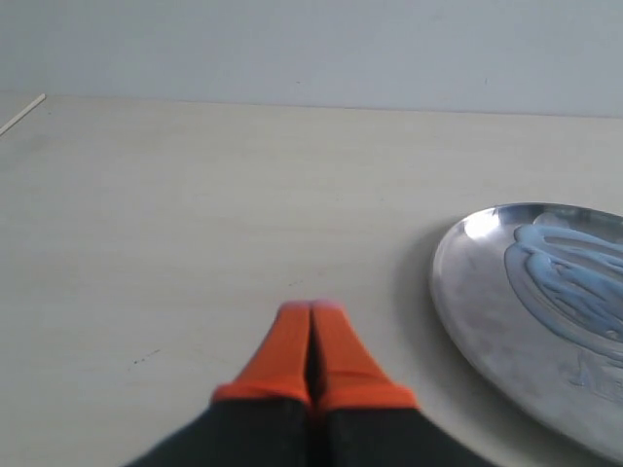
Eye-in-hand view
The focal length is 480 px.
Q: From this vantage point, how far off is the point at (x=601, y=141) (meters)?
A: approx. 0.592 m
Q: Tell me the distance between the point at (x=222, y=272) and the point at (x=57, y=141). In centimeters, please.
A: approx. 29.0 cm
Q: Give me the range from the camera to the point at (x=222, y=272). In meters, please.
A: approx. 0.374 m
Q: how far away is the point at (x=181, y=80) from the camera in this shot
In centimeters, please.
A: approx. 61.8 cm
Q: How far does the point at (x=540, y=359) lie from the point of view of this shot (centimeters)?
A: approx. 31.5 cm
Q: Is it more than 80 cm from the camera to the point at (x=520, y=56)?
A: no
